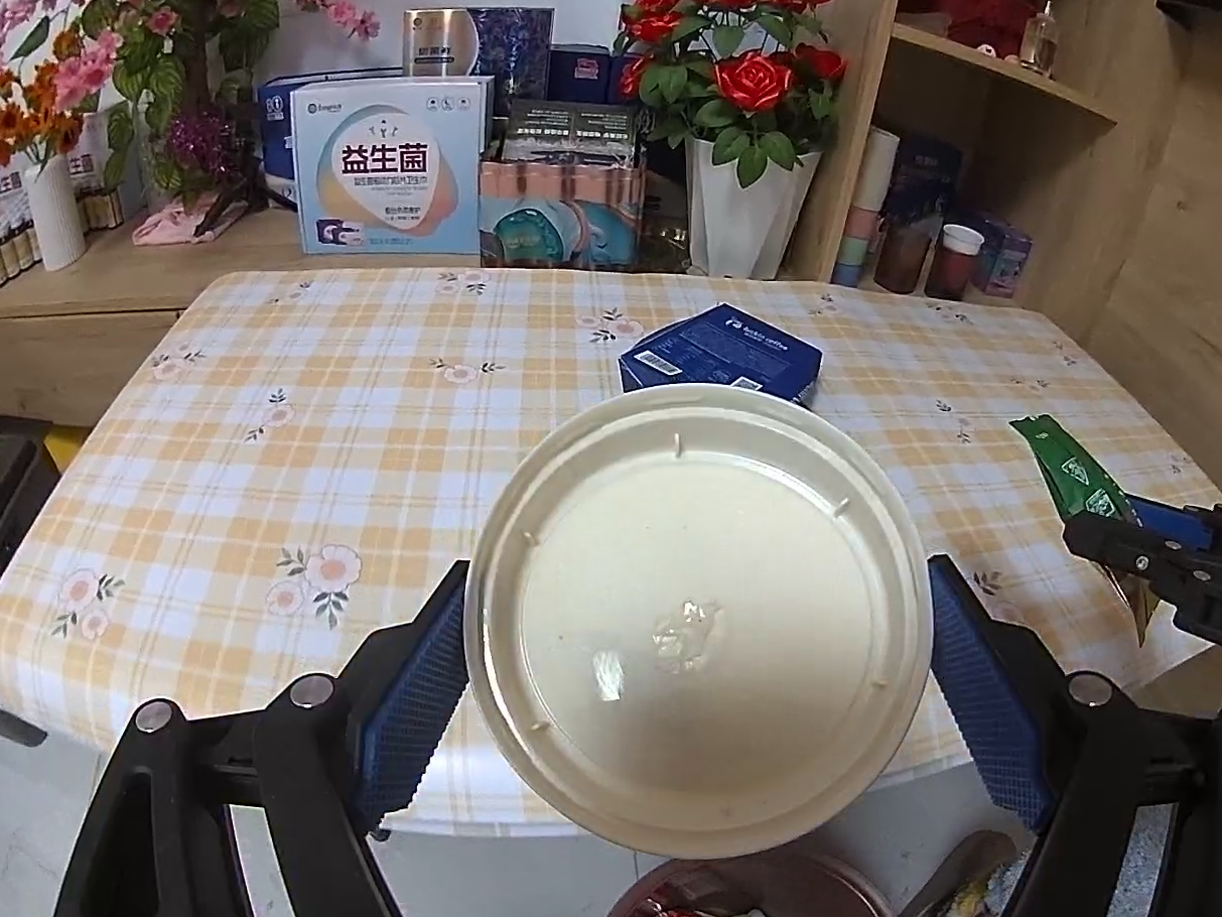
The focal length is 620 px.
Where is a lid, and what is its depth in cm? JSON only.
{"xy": [699, 592], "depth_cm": 11.0}
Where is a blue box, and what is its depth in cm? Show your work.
Pixel: (721, 347)
Opposite edges: (635, 344), (821, 359)
Span in pixels = sqrt((821 - 635)^2 + (359 - 344)^2) = 187 px
Physical span ≈ 16.6 cm
Depth = focal length * physical span / span in pixels = 620 * 16.6 / 187 = 55.0 cm
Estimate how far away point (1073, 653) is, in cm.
36.1
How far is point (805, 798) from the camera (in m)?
0.089
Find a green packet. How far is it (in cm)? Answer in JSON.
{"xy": [1080, 488], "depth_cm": 22.7}
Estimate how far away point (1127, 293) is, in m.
0.839
